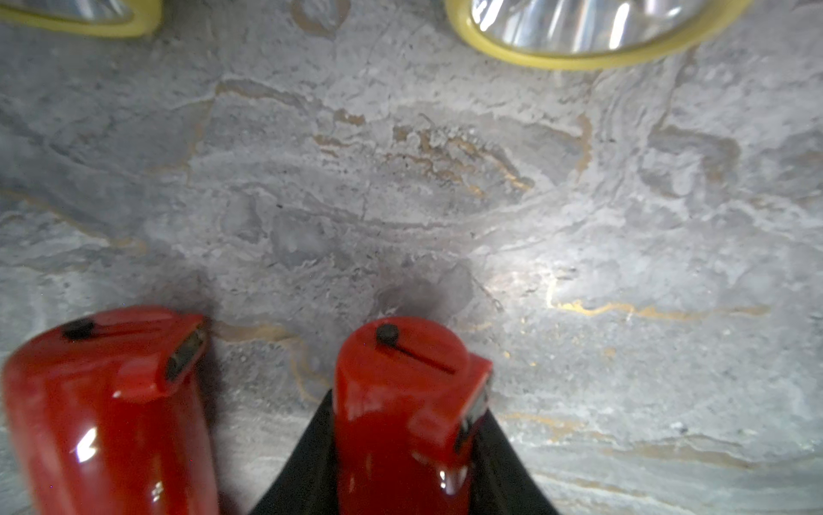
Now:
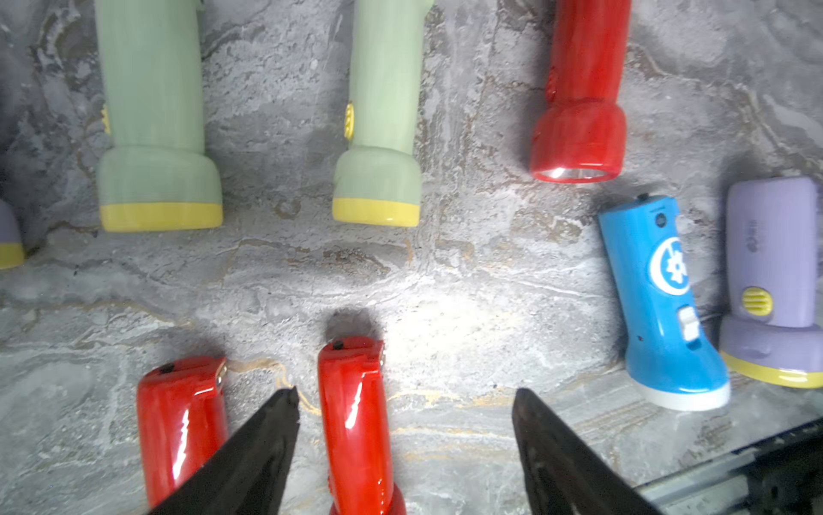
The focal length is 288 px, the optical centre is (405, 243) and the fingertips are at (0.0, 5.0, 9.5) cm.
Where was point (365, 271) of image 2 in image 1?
[478, 183]
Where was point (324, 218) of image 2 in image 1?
[402, 43]
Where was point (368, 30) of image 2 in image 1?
out of view
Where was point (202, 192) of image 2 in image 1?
out of view
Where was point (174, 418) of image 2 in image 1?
[75, 432]
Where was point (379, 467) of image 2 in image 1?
out of view
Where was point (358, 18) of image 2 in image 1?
out of view
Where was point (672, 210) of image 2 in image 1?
out of view
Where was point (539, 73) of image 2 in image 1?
out of view
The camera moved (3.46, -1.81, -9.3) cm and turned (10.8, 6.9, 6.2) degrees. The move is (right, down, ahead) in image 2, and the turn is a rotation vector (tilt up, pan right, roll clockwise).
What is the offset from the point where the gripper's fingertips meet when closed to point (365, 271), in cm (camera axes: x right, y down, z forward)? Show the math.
In image 1: (478, 183)
Lens distortion: small
Corrected for the turn = (478, 183) rotated by (-10.8, -6.9, -6.2) degrees = (437, 233)
Shift in x = 437 - 365 = 72 px
Pixels from centre = 437 - 405 = 32 px
Depth = (focal length * move right - pixels from centre * move ahead) / shift = (288 * 3.46 - 32 * (-9.3)) / 72 = (996.48 - (-297.6)) / 72 = 1294.08 / 72 = 18.0 cm
Right of the camera = (x - centre x) * depth / focal length = (365 - 405) * 18.0 / 288 = -2.5 cm
Down from the camera = (y - centre y) * depth / focal length = (271 - 243) * 18.0 / 288 = 1.8 cm
Offset = (right, down, depth) - fingertips = (-2.5, 1.8, 18.0) - (0.0, 5.0, 9.5) = (-2.5, -3.2, 8.5) cm
Is that point where the fingertips would close? no
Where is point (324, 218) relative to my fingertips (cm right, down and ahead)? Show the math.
In image 1: (402, 43)
Lens distortion: small
Corrected for the turn = (402, 43) rotated by (-10.8, -6.9, -6.2) degrees = (352, 116)
Shift in y = 116 - 218 = -102 px
Pixels from centre = 116 - 243 = -127 px
Depth = (focal length * move down - pixels from centre * move ahead) / shift = (288 * (-1.81) - (-127) * (-9.3)) / (-102) = (-521.28 - 1181.1) / (-102) = -1702.38 / (-102) = 16.7 cm
Right of the camera = (x - centre x) * depth / focal length = (324 - 405) * 16.7 / 288 = -4.7 cm
Down from the camera = (y - centre y) * depth / focal length = (218 - 243) * 16.7 / 288 = -1.4 cm
Offset = (right, down, depth) - fingertips = (-4.7, -1.4, 16.7) - (0.0, 5.0, 9.5) = (-4.7, -6.4, 7.2) cm
Is that point where the fingertips would close? no
